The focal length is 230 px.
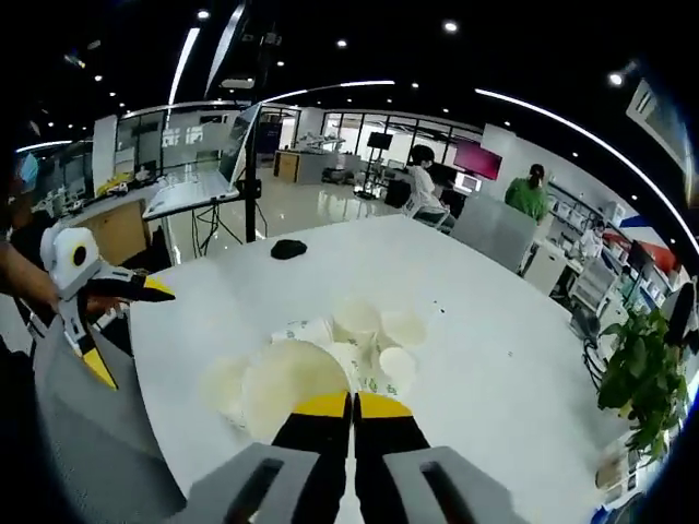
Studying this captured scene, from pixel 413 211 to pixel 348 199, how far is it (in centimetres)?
247.2

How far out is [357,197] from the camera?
4.636 m

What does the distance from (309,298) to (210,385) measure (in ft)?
0.969

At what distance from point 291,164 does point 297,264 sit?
15.943 ft

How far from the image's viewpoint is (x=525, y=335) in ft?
1.605

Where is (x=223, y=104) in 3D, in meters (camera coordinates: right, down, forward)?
(-3.161, -4.451, 3.786)

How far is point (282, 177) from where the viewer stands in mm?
4842

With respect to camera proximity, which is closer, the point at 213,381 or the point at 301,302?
the point at 213,381

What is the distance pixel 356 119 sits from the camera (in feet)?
16.756

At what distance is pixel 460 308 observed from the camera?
0.543 meters

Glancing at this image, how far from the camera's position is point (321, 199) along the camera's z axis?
4041 millimetres

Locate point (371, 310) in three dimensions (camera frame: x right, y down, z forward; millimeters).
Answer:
(32, 42, 341)

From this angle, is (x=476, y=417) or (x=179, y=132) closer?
(x=476, y=417)

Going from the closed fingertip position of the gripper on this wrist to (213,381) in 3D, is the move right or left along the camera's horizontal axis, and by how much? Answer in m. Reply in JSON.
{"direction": "left", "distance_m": 0.157}

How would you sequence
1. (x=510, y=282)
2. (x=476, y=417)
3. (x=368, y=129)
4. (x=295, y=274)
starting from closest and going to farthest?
(x=476, y=417) < (x=295, y=274) < (x=510, y=282) < (x=368, y=129)

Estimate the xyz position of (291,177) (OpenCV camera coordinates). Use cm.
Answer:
(-131.7, -234.3, 464.3)

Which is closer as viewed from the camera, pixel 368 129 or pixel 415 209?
pixel 415 209

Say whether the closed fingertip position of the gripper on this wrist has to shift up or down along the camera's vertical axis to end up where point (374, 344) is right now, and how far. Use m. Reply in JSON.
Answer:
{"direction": "down", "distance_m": 0.030}

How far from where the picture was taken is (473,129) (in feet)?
12.870

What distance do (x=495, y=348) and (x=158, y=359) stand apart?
66.1 cm

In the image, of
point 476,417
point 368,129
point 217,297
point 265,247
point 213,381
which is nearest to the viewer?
point 213,381

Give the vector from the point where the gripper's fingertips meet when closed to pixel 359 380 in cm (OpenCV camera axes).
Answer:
(0.2, 7.6, 16.2)

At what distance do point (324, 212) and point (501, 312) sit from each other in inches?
126.78

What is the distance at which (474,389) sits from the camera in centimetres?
33.8

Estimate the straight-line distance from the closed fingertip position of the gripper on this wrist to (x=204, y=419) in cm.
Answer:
25.6

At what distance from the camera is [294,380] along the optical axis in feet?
0.394

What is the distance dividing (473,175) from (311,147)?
3762 millimetres
